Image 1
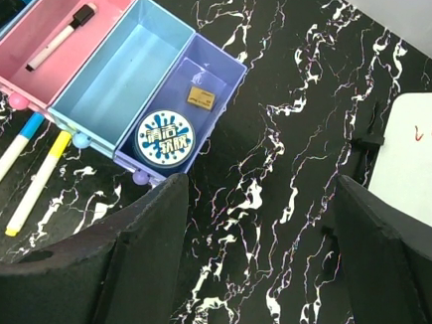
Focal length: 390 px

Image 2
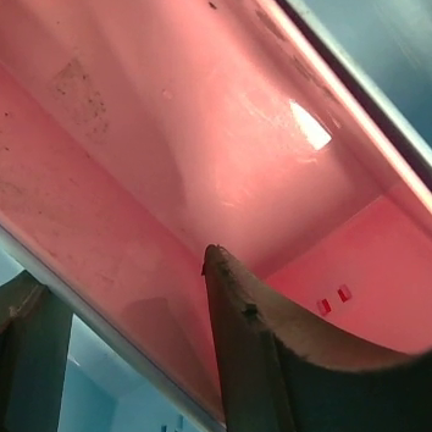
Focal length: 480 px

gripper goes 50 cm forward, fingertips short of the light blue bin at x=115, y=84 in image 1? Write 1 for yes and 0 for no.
0
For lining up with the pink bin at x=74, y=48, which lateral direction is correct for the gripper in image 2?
Left.
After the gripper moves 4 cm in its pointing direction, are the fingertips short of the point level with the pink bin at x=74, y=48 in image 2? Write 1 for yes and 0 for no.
1
